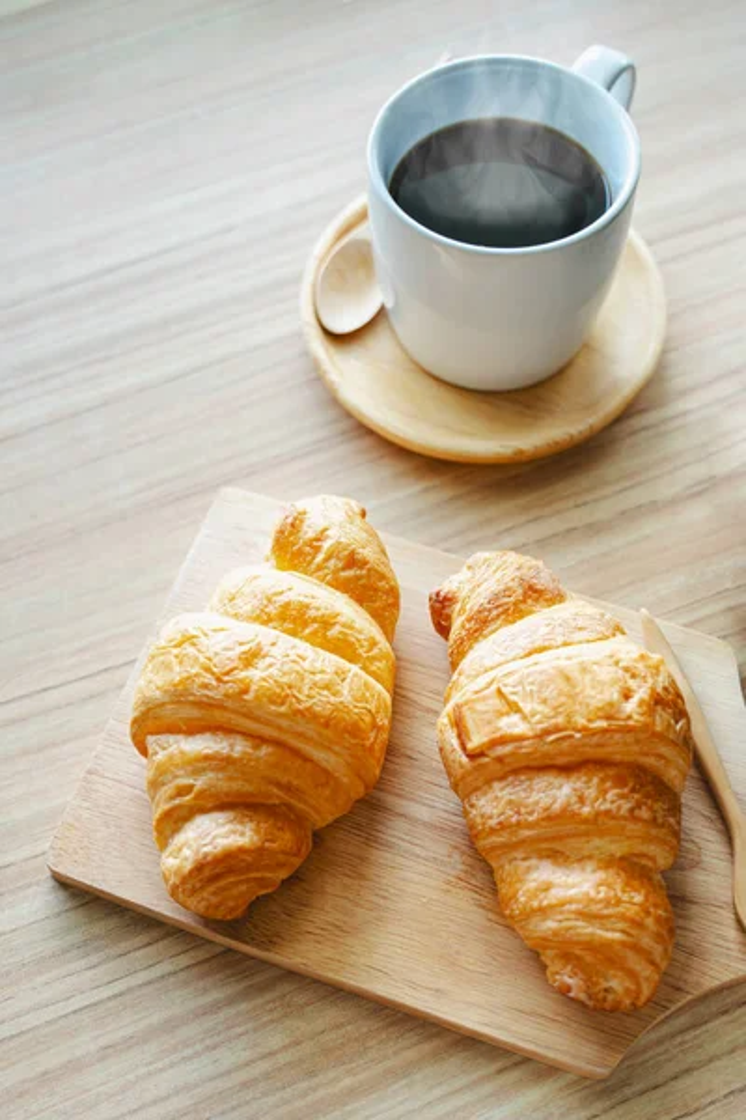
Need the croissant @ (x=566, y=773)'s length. 13.4 cm.
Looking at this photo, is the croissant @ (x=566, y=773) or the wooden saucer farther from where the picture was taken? The wooden saucer.
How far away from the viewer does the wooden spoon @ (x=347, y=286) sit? 61.5 cm.
